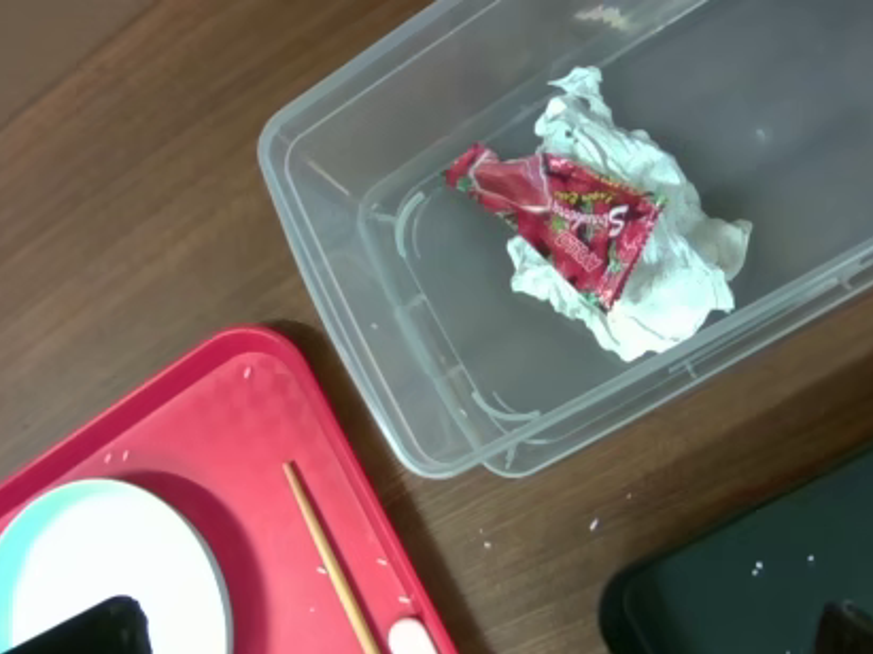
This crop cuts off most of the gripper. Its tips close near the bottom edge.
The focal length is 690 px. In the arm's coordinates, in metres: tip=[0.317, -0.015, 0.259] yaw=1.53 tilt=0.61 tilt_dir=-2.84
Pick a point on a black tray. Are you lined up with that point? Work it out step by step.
Black tray: at (708, 623)
Spot straight below the gripper: (602, 521)
Error right in the picture ~ 0.050 m
Error up in the picture ~ -0.048 m
Picture right, in the arm's axes = (cos(yaw), sin(yaw)) = (cos(1.53), sin(1.53)) = (0.041, 0.999)
Picture up, in the arm's axes = (-sin(yaw), cos(yaw)) = (-0.999, 0.041)
Move = error right * picture right + error up * picture up = 0.050 * (0.041, 0.999) + (-0.048) * (-0.999, 0.041) = (0.050, 0.048) m
Goal = tip + move = (0.317, -0.015) + (0.050, 0.048) = (0.367, 0.033) m
Length of the move = sqrt(0.050**2 + 0.048**2) = 0.069 m
Lined up (within 0.02 m)? 0.069 >= 0.02, so no
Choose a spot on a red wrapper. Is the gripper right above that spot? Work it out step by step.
Red wrapper: at (580, 215)
Spot straight below the gripper: (602, 521)
Error right in the picture ~ -0.004 m
Error up in the picture ~ 0.145 m
Picture right, in the arm's axes = (cos(yaw), sin(yaw)) = (cos(1.53), sin(1.53)) = (0.041, 0.999)
Picture up, in the arm's axes = (-sin(yaw), cos(yaw)) = (-0.999, 0.041)
Move = error right * picture right + error up * picture up = -0.004 * (0.041, 0.999) + 0.145 * (-0.999, 0.041) = (-0.145, 0.002) m
Goal = tip + move = (0.317, -0.015) + (-0.145, 0.002) = (0.172, -0.013) m
Length of the move = sqrt((-0.145)**2 + 0.002**2) = 0.145 m
Lined up (within 0.02 m)? 0.145 >= 0.02, so no
